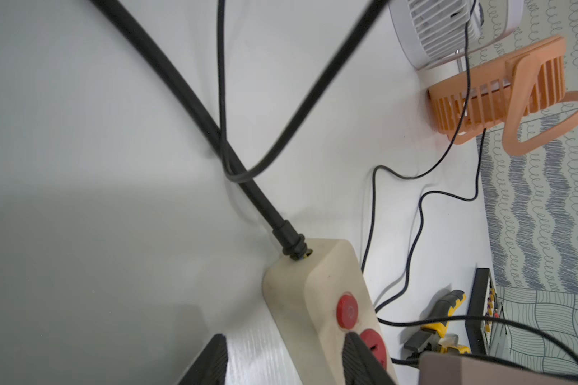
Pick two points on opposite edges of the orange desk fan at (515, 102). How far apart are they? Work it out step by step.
True size ≈ 10.1 cm
Opposite edges: (497, 58), (534, 148)
Apparent size = √((534 − 497)² + (148 − 58)²) = 97 px
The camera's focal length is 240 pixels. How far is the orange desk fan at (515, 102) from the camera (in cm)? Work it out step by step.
Distance = focal length × true size / apparent size = 240 × 10.1 / 97 = 25.0 cm
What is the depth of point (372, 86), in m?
0.227
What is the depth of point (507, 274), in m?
0.584
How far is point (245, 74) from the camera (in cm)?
12.6
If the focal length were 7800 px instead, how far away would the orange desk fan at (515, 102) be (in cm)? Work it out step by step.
Distance = focal length × true size / apparent size = 7800 × 10.1 / 97 = 812.2 cm
